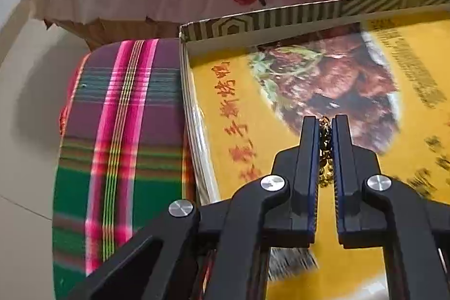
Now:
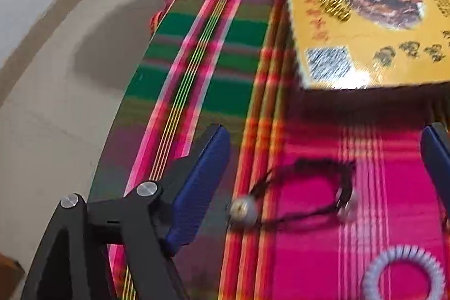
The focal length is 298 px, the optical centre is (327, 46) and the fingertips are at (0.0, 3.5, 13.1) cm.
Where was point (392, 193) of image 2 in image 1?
out of view
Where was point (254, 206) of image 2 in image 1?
out of view
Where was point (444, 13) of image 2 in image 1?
[427, 102]
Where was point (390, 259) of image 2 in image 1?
out of view
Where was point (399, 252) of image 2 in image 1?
out of view
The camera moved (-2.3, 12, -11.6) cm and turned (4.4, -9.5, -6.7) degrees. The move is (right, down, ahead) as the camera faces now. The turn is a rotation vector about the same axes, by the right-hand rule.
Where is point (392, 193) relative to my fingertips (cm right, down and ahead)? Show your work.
In image 1: out of view, so can't triangulate
Depth by eye ≈ 18.6 cm
Right of the camera ≈ 4.5 cm
Down from the camera ≈ 10.2 cm
Offset = (right, down, depth) − fingertips = (4.5, 10.2, 18.6) − (0.0, 3.5, 13.1) = (4.5, 6.7, 5.5) cm
Between the fingers? no
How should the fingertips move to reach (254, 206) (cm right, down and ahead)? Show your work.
In image 1: out of view, so can't triangulate
Depth by eye ≈ 15.8 cm
Right of the camera ≈ -4.4 cm
Down from the camera ≈ 9.6 cm
Offset = (right, down, depth) − fingertips = (-4.4, 9.6, 15.8) − (0.0, 3.5, 13.1) = (-4.4, 6.1, 2.7) cm
Between the fingers? no
